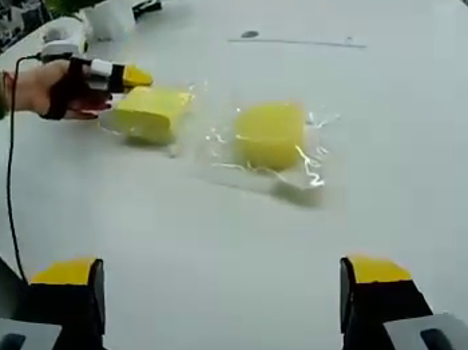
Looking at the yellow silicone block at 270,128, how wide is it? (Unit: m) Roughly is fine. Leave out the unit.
0.07
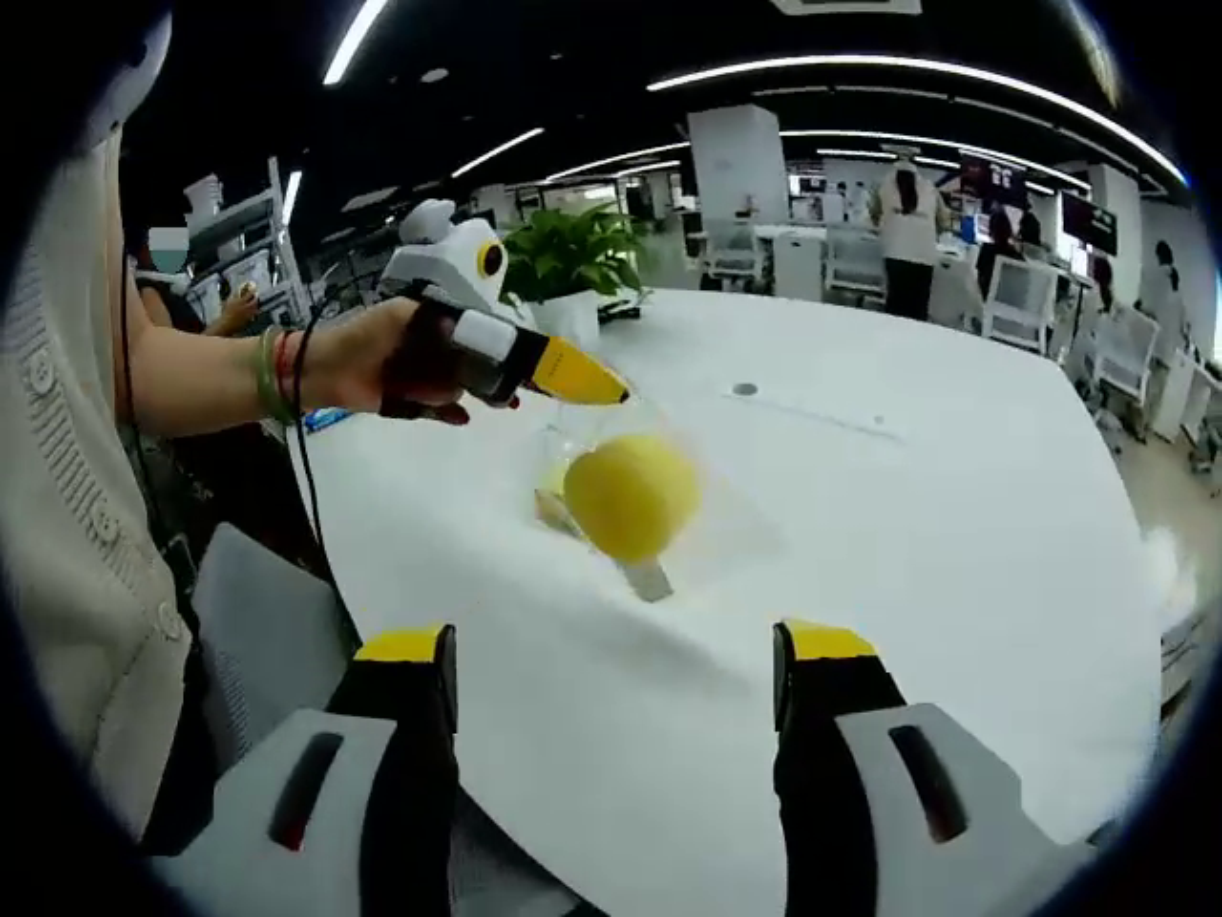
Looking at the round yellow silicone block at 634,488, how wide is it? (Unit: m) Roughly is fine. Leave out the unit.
0.08
